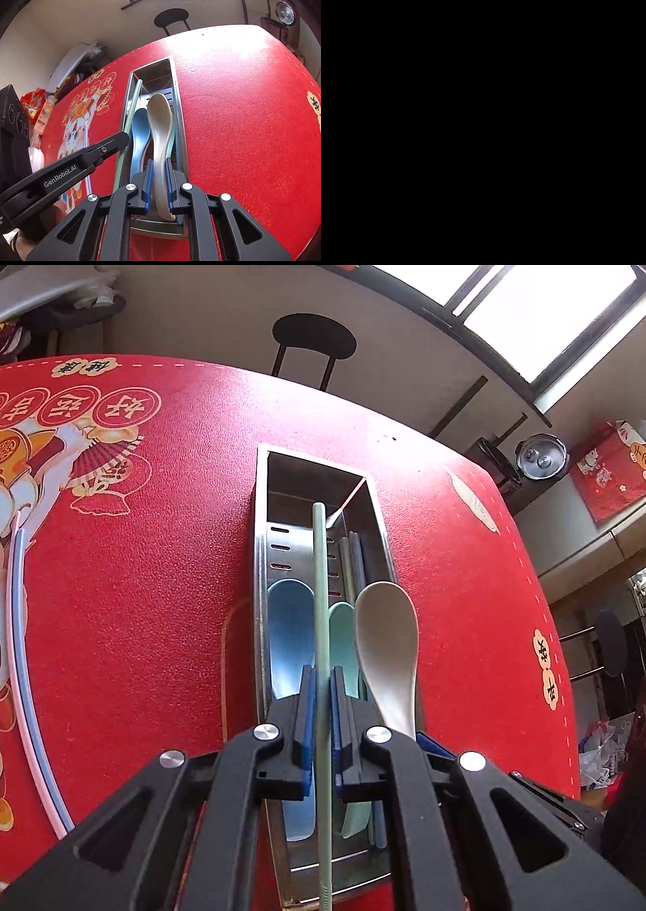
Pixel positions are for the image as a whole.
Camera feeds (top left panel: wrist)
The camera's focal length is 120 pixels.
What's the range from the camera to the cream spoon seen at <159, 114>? The camera sees the cream spoon seen at <159, 114> at a depth of 0.145 meters.
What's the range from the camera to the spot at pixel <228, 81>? The camera sees the spot at pixel <228, 81> at a depth of 0.182 meters.
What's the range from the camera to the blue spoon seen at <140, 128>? The camera sees the blue spoon seen at <140, 128> at a depth of 0.188 meters.
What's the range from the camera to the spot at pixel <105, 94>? The camera sees the spot at pixel <105, 94> at a depth of 0.326 meters.
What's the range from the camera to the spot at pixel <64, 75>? The camera sees the spot at pixel <64, 75> at a depth of 0.657 meters.
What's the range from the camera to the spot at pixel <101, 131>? The camera sees the spot at pixel <101, 131> at a depth of 0.265 meters.
